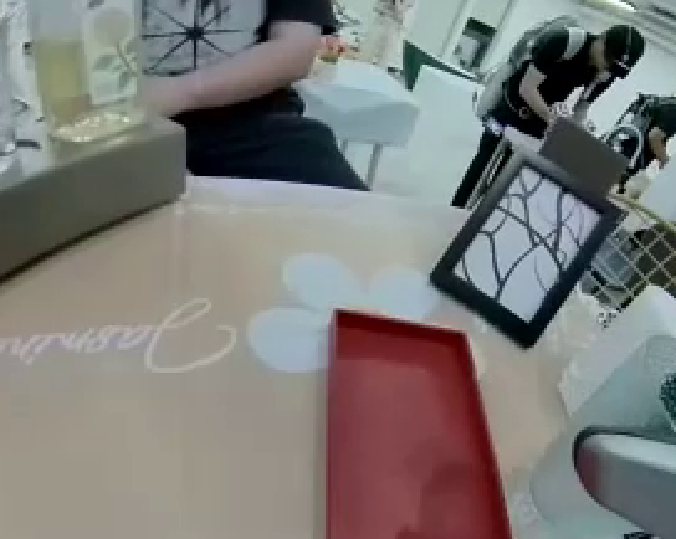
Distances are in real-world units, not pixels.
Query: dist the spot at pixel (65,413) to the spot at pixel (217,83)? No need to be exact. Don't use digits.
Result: twenty-five inches
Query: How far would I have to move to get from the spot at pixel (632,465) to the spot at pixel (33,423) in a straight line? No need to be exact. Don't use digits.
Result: eleven inches
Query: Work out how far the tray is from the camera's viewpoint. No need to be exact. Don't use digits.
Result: seven inches
